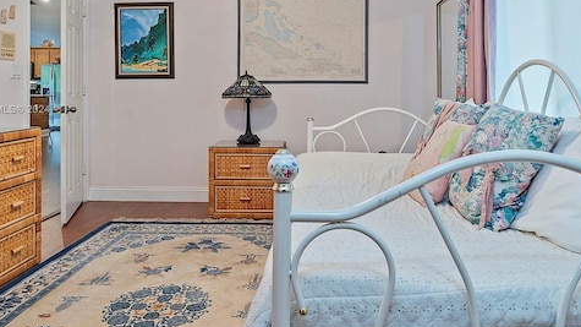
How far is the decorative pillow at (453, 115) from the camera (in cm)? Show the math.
Edges: (417, 144), (489, 107)
True size ~ 38.5 cm
Size in the image = sqrt((489 - 417)**2 + (144 - 107)**2) = 81 px
Focal length ~ 430 px
Distance from the camera = focal length * true size / size in the image = 430 * 38.5 / 81 = 204.4 cm
